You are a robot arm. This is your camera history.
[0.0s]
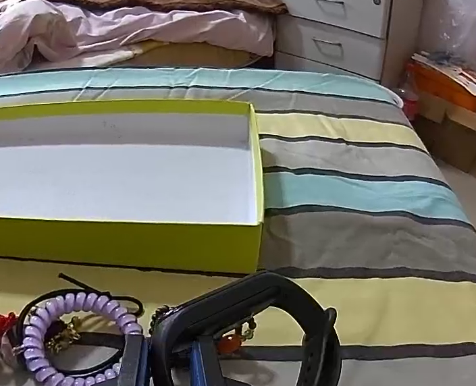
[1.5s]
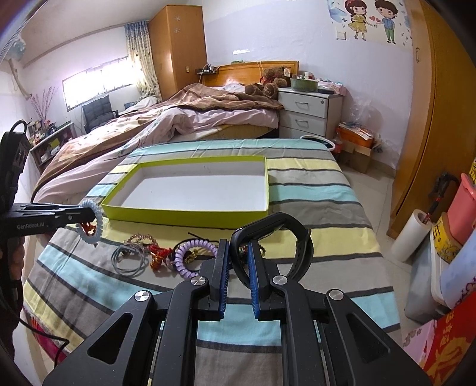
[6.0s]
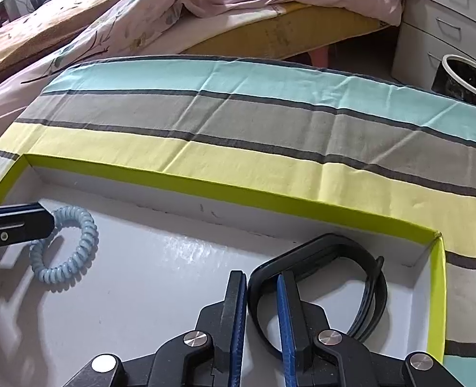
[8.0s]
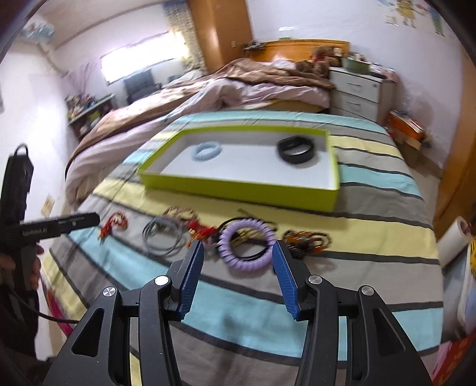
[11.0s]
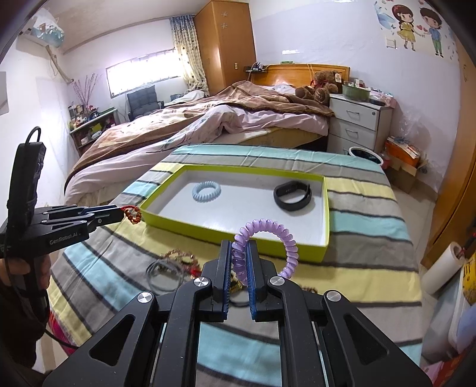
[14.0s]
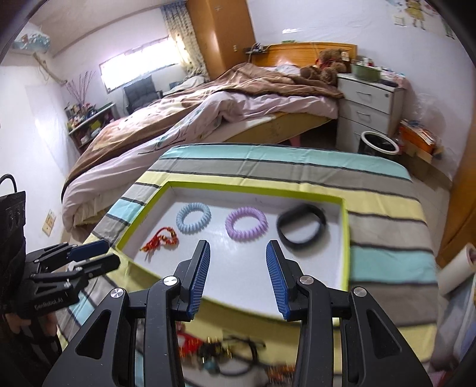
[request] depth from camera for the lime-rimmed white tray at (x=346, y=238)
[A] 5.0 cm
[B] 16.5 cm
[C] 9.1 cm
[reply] B
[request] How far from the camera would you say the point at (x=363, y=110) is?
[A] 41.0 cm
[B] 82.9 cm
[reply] B
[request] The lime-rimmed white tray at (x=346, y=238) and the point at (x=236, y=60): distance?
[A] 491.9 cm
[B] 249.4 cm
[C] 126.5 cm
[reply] B
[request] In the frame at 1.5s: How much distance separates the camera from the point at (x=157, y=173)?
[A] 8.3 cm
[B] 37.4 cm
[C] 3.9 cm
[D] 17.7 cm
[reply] B
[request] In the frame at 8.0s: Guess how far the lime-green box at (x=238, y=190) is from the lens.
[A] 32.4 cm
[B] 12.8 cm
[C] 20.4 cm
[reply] C
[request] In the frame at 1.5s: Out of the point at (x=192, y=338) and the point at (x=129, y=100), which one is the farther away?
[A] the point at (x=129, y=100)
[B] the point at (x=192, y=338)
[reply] A
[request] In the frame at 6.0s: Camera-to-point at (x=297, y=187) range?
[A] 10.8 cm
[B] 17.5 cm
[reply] B
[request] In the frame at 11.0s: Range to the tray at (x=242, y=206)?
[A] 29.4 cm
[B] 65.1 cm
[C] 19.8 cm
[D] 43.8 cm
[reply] A
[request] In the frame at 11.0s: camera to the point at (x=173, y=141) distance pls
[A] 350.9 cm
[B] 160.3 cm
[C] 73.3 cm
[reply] C
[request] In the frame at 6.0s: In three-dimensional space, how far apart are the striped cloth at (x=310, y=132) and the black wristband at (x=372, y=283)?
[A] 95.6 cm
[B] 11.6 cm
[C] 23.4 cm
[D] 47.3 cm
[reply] B
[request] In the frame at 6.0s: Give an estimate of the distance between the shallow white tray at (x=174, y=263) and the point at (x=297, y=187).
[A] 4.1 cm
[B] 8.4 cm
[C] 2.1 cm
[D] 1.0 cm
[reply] B
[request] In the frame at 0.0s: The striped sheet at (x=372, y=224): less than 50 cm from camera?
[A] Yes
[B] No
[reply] A
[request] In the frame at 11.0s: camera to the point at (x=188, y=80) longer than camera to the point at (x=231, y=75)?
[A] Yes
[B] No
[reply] A
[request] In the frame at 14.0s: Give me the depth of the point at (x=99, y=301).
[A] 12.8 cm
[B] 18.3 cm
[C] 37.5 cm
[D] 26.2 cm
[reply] B
